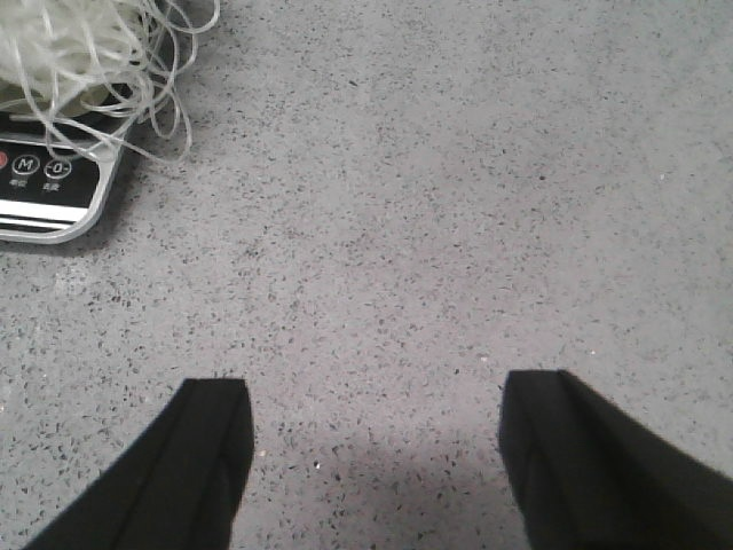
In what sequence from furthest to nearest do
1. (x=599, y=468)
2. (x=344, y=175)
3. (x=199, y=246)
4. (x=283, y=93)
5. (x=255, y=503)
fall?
(x=283, y=93) > (x=344, y=175) > (x=199, y=246) > (x=255, y=503) > (x=599, y=468)

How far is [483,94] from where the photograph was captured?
0.364m

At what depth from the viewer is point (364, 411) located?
0.249 metres

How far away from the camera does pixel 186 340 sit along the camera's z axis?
0.838 feet

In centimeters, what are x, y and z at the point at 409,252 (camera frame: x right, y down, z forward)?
(2.4, -0.5, 29.5)

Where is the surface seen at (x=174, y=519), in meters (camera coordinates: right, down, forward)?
(-0.024, 0.033, 0.072)

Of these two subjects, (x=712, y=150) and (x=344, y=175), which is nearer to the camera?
(x=344, y=175)

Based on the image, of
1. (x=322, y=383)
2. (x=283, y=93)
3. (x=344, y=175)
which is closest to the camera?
(x=322, y=383)

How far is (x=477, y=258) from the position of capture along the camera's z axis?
0.298 m

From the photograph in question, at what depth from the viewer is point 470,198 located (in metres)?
0.319

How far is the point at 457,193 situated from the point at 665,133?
0.154 m

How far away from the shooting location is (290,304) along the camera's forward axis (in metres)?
0.271

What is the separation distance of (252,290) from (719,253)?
0.851 feet

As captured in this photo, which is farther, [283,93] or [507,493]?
[283,93]

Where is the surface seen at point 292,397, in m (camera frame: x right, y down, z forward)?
(-0.031, 0.060, 0.249)

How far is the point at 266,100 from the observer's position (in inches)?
13.30

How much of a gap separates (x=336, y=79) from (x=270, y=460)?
0.756ft

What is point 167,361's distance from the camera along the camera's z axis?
0.250 m

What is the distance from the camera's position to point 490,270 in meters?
0.295

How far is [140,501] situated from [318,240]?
0.221 m

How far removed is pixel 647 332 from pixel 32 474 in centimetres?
28.4

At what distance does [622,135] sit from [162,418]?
0.347 m

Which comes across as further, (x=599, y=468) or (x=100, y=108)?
(x=100, y=108)
